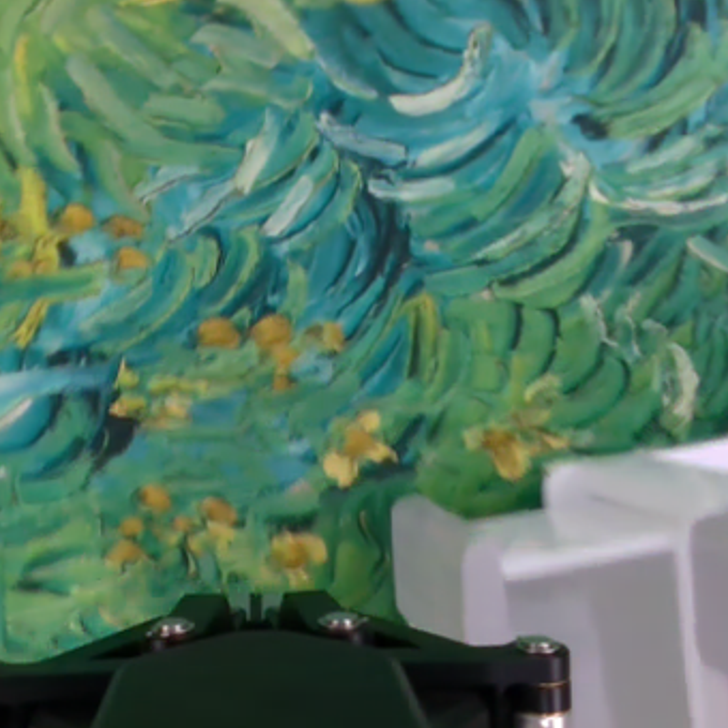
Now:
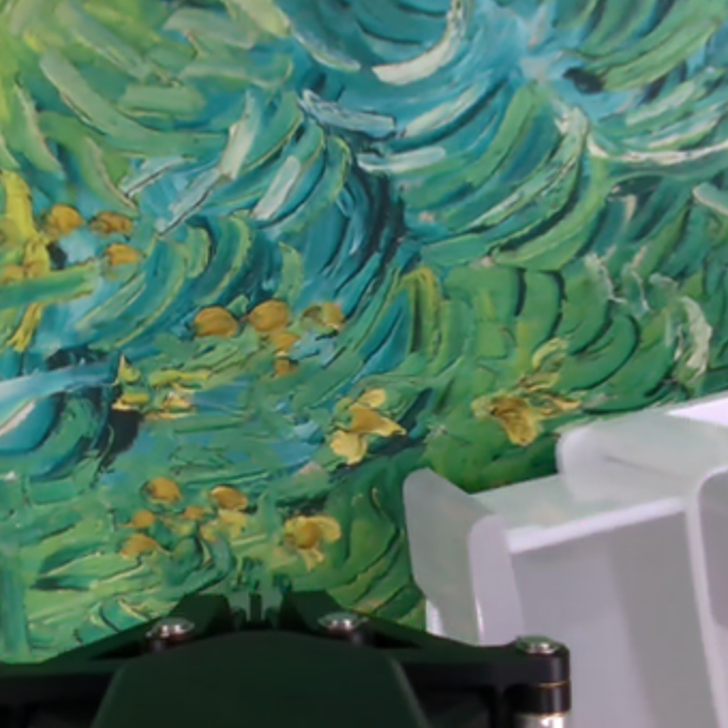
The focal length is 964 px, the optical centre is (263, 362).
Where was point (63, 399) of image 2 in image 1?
[60, 398]
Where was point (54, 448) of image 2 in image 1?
[47, 447]
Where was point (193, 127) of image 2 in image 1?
[211, 139]
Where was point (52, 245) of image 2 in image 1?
[63, 243]
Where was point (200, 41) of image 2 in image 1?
[224, 57]
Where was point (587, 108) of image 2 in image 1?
[591, 153]
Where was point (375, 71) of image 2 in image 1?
[391, 101]
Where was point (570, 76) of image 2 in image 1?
[577, 121]
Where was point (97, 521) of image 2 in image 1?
[85, 525]
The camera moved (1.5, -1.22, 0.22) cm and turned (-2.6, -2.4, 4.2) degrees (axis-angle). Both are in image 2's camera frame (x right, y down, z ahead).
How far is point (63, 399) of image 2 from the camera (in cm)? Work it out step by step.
Match in image 1: (60, 398)
Lens distortion: small
With the camera's turn undone = (60, 398) rotated by (2.6, 2.4, -4.2) degrees = (104, 367)
Disparity in x = 104 − 63 = 41 px
Pixels from centre = 104 − 263 = -159 px
Depth = (focal length × move right − pixels from centre × move ahead) ÷ disparity = (964 × 1.5 − (-159) × 0.22) ÷ 41 = (1446 − (-34.98)) ÷ 41 = 1480.98 ÷ 41 = 36.1 cm
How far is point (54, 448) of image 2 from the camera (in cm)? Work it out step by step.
Match in image 1: (47, 447)
Lens distortion: small
With the camera's turn undone = (47, 447) rotated by (2.6, 2.4, -4.2) degrees = (95, 416)
Disparity in x = 95 − 54 = 41 px
Pixels from centre = 95 − 263 = -168 px
Depth = (focal length × move right − pixels from centre × move ahead) ÷ disparity = (964 × 1.5 − (-168) × 0.22) ÷ 41 = (1446 − (-36.96)) ÷ 41 = 1482.96 ÷ 41 = 36.2 cm
